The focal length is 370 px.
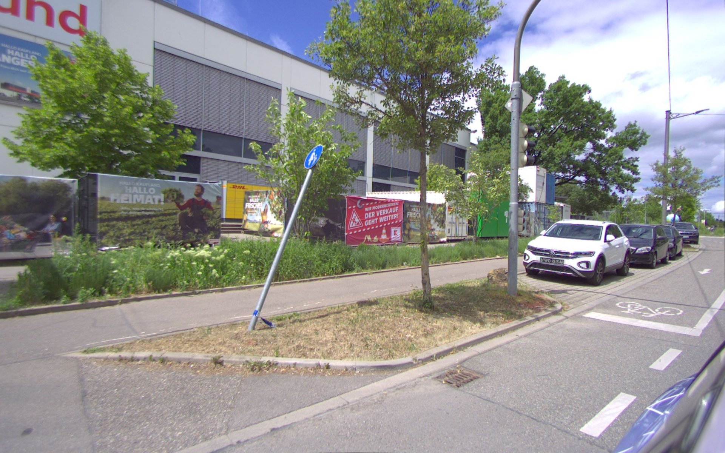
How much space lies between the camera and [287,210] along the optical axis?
31.6ft

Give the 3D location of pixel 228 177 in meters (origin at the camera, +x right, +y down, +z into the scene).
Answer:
(-7.23, -2.40, 20.95)

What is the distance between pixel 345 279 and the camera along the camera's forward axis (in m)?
8.19

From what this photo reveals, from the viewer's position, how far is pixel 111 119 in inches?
410

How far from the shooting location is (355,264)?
30.5 ft

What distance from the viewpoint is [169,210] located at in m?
11.1

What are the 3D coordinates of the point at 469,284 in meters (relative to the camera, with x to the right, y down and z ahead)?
(2.39, 1.27, 8.02)

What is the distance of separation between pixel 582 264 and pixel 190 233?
10.8 metres

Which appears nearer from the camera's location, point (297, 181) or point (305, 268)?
point (305, 268)

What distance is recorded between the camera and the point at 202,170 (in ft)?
65.4

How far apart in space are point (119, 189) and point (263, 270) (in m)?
5.47

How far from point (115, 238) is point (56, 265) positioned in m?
4.91

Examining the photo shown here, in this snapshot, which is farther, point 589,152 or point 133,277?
point 589,152

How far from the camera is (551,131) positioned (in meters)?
37.4

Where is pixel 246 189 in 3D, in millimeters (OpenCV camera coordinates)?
(-6087, -1737, 20543)

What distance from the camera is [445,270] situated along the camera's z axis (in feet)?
32.3

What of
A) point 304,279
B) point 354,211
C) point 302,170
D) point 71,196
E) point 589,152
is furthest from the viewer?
point 589,152

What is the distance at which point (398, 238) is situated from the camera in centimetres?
1756

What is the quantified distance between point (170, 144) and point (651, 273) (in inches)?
658

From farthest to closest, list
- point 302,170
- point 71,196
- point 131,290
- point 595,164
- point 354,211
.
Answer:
point 595,164, point 354,211, point 71,196, point 302,170, point 131,290

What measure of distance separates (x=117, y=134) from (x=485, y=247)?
12397 millimetres

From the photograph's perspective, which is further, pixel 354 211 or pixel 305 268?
pixel 354 211

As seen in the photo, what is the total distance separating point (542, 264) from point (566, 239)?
1363 millimetres
